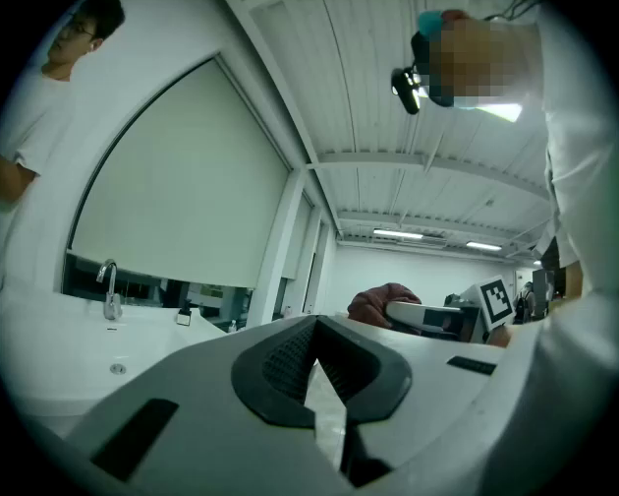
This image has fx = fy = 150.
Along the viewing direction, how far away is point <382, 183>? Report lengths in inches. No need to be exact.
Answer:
Approximately 87 inches
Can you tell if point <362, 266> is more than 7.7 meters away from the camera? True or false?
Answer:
False
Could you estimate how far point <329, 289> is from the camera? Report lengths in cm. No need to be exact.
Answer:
Approximately 432 centimeters
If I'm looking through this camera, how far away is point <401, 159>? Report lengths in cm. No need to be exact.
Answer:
Approximately 153 centimeters
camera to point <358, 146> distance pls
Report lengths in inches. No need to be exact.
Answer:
Approximately 65 inches
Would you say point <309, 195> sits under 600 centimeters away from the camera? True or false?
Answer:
True
